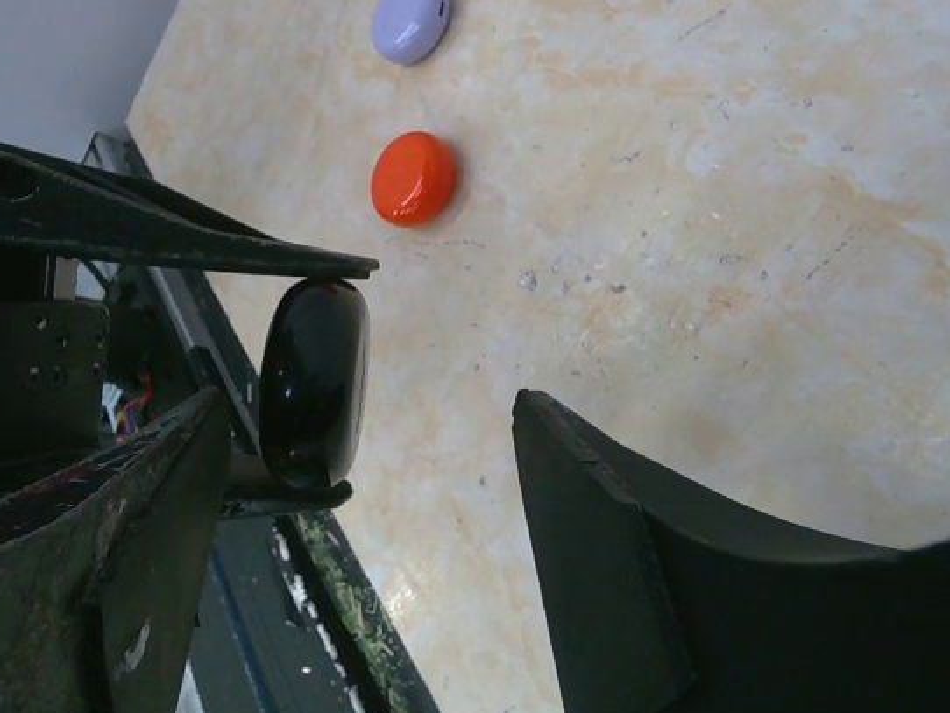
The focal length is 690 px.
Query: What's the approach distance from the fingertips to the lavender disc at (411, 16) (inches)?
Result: 10.6 inches or so.
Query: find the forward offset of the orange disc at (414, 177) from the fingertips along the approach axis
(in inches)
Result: 7.3 inches forward.
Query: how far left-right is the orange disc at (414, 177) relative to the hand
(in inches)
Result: My estimate is 0.6 inches to the right.
